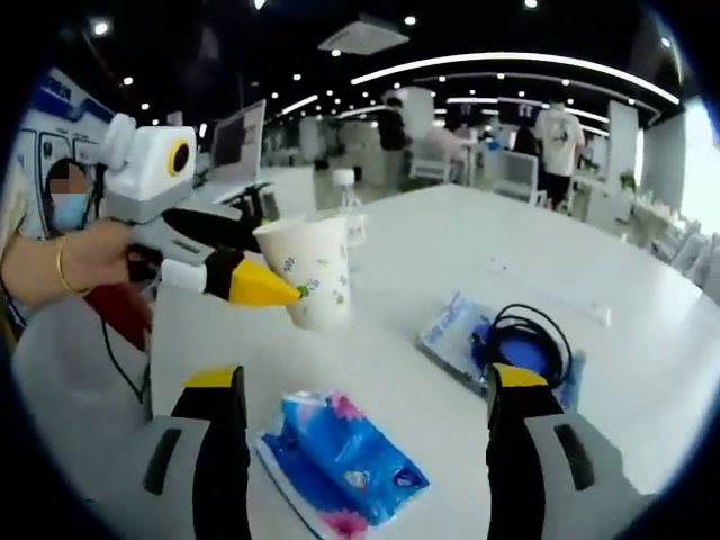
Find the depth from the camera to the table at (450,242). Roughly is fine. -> 50 centimeters
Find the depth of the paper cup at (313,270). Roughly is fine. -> 16 centimeters
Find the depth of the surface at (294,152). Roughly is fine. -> 414 centimeters
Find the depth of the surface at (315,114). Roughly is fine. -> 386 centimeters
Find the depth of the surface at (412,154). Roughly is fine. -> 288 centimeters
